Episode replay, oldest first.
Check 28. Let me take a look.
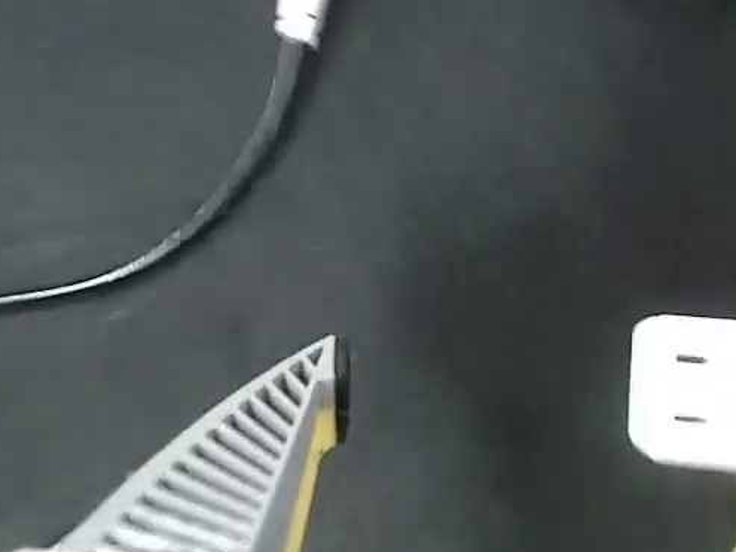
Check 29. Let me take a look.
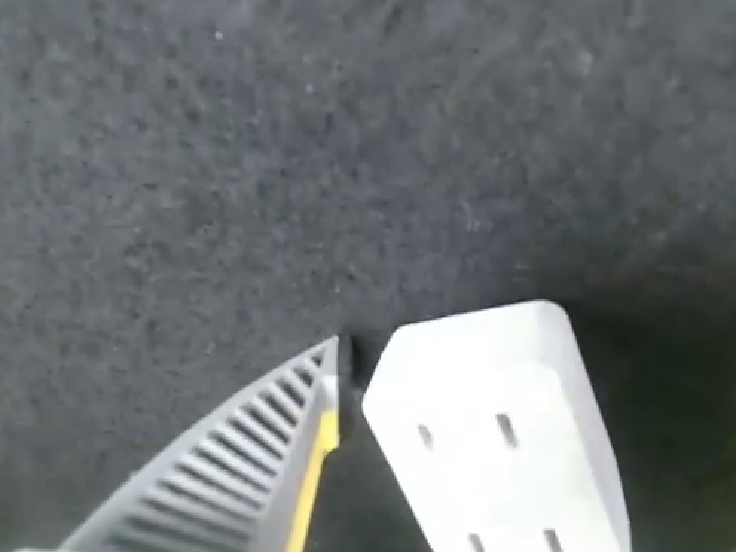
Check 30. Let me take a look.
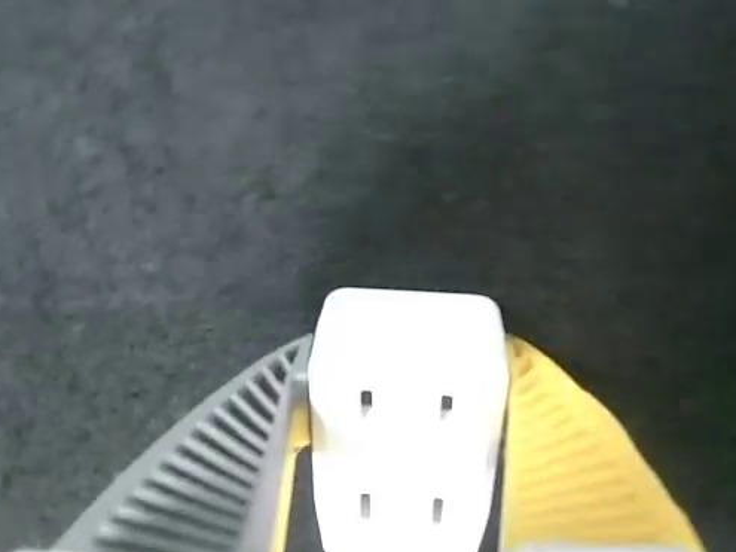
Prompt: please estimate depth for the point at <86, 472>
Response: roughly 13.3 cm

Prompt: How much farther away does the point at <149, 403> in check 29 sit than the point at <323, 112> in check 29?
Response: roughly 4.3 cm

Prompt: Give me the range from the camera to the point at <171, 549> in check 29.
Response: roughly 8.1 cm

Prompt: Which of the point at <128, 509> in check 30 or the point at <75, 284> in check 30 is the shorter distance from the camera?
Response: the point at <128, 509> in check 30

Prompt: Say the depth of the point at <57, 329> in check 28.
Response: roughly 17.6 cm

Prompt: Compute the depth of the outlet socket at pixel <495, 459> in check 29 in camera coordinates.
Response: roughly 9.3 cm

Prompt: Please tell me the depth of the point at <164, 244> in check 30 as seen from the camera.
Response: roughly 10.7 cm

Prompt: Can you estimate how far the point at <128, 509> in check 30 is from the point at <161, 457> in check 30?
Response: roughly 0.9 cm

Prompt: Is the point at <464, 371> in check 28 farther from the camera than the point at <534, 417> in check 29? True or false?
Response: true

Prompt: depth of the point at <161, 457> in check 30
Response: roughly 9.3 cm

